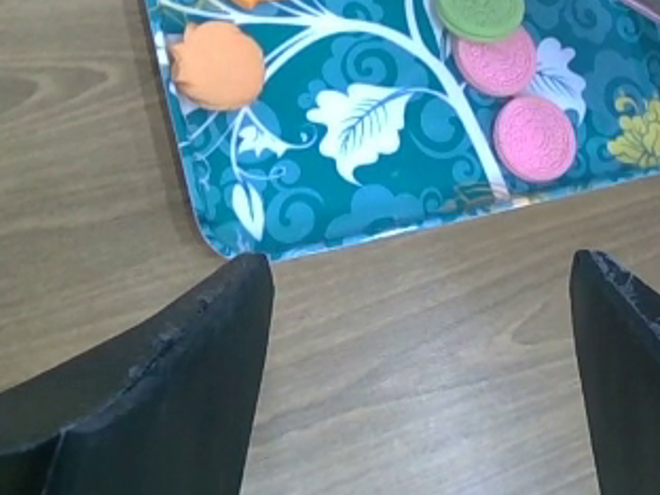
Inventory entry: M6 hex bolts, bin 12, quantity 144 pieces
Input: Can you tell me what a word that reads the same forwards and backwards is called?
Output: It is called a palindrome.
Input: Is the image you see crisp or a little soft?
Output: A little soft
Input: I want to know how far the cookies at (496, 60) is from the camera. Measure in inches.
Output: 15.7 in
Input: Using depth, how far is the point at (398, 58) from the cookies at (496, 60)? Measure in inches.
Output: 1.9 in
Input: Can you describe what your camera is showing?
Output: A teal tray with a white leaf and branch pattern sits on a wood-grain surface, holding pink and green round pieces and an orange fruit-shaped one, with two dark gripper fingers in the foreground.
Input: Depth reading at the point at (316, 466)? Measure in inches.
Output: 13.8 in
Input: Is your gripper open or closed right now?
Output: Open
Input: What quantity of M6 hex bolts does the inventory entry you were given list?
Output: The entry lists 144 pieces.
